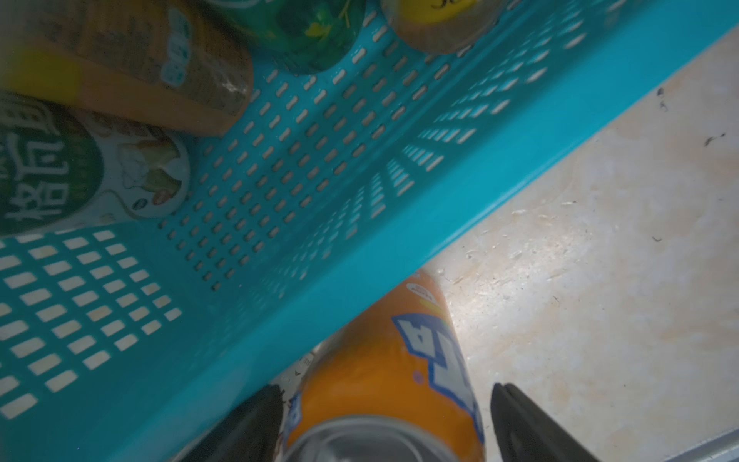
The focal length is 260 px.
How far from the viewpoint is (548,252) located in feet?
0.50

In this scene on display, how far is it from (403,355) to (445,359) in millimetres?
16

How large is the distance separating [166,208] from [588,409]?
29.6 centimetres

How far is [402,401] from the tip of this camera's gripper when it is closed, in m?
0.03

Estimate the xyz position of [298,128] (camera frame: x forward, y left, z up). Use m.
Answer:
(0.152, 0.046, 0.063)

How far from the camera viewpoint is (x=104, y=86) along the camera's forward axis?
0.281 ft

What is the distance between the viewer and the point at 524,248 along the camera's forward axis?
155 millimetres

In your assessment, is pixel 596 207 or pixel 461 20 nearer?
pixel 461 20

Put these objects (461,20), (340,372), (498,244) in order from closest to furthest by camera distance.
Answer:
1. (340,372)
2. (461,20)
3. (498,244)

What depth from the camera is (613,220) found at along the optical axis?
146mm

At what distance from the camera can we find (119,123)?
12.1cm

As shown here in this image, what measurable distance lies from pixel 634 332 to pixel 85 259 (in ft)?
1.10

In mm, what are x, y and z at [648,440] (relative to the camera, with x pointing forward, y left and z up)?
(175, -185, -126)

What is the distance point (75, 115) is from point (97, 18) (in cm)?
5.5

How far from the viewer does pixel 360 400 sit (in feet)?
0.23

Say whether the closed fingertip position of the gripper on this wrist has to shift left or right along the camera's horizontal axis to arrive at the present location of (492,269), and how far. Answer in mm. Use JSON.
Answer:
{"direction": "right", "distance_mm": 71}

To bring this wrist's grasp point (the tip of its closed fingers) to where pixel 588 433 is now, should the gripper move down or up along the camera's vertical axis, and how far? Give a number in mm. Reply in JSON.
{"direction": "down", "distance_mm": 73}

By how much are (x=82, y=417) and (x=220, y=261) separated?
0.295 feet

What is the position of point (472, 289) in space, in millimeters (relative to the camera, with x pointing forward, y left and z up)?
(163, -60, -28)

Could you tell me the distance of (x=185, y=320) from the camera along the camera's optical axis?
174 millimetres

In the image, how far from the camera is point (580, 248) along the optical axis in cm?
15.1

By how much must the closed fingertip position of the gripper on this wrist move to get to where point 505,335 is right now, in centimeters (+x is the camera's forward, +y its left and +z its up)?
(7.3, -8.3, -0.6)

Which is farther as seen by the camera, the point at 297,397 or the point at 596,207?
the point at 596,207

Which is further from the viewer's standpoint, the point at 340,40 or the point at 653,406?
the point at 653,406

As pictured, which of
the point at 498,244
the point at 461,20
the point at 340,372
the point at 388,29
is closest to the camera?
the point at 340,372

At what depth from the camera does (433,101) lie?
14.0 cm

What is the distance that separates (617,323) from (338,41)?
0.710 ft
